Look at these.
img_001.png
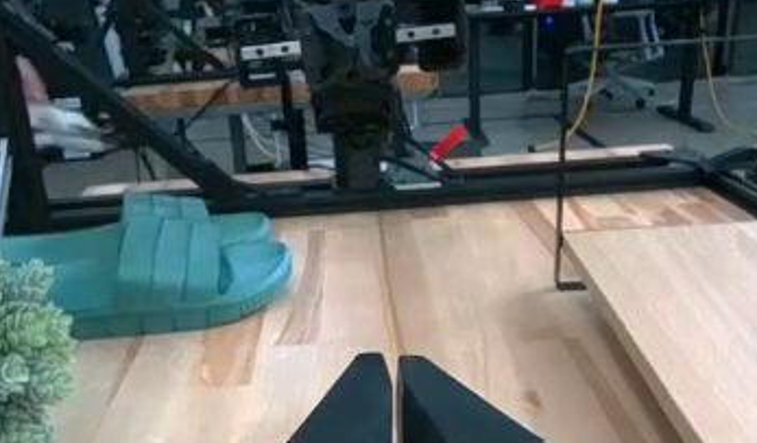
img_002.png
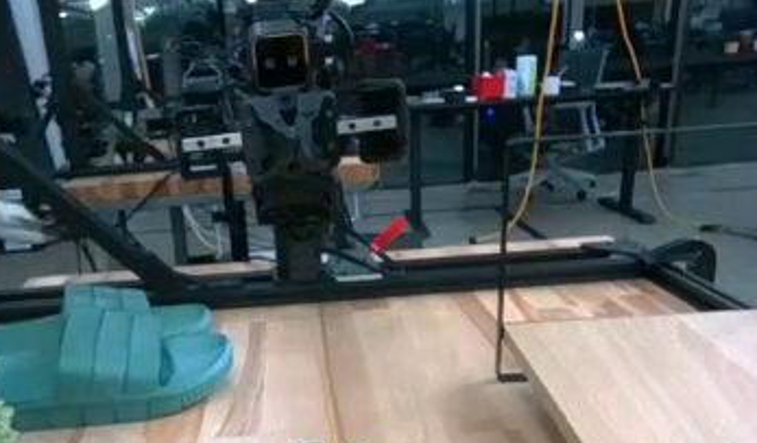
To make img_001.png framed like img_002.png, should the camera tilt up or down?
up

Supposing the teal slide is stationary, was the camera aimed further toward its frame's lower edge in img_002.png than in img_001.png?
no

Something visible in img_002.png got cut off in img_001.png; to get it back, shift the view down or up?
up

